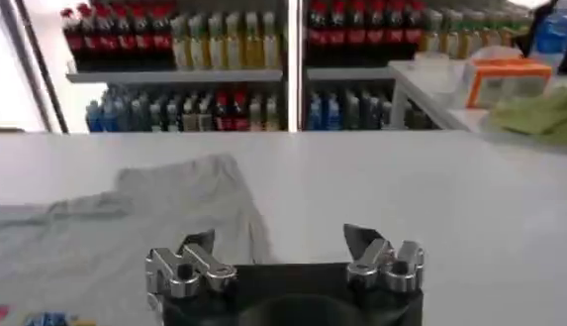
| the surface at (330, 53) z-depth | 1.3 meters |
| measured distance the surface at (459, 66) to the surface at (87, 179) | 1.0 meters |
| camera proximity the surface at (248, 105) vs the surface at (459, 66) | the surface at (459, 66) |
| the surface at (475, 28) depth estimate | 1.2 meters |
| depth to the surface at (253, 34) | 1.3 meters |
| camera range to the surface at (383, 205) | 0.4 meters |
